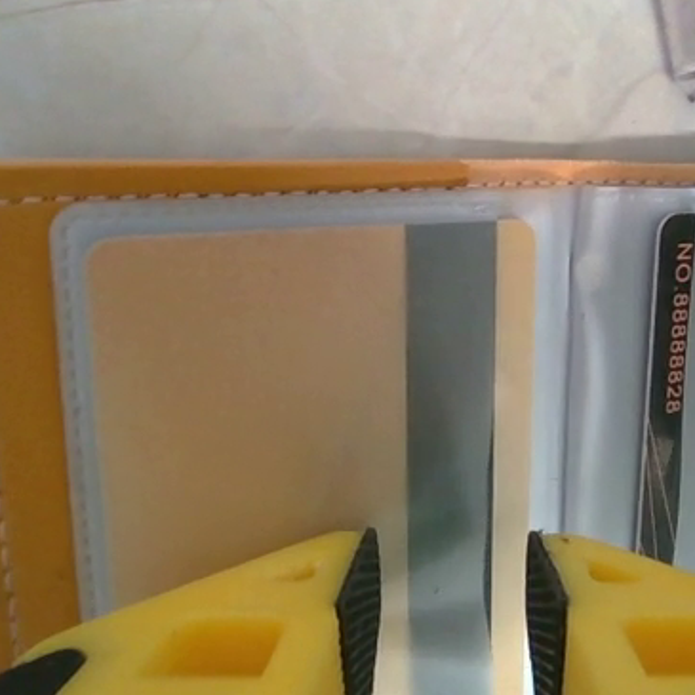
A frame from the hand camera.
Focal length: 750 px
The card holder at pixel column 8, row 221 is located 0.064 meters from the end effector's fingertips.
